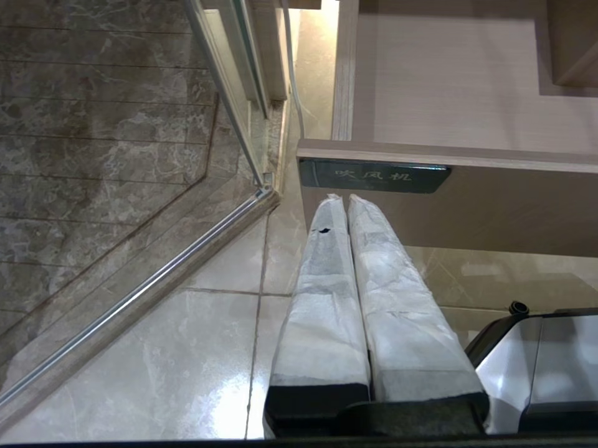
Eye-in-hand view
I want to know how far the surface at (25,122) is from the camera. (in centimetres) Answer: 67.1 centimetres
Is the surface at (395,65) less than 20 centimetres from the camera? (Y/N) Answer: N
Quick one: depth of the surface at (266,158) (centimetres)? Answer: 63.6 centimetres
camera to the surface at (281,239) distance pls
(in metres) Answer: 0.633 metres
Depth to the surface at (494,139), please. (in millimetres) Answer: 427 millimetres
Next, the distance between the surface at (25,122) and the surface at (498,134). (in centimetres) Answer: 70.9 centimetres
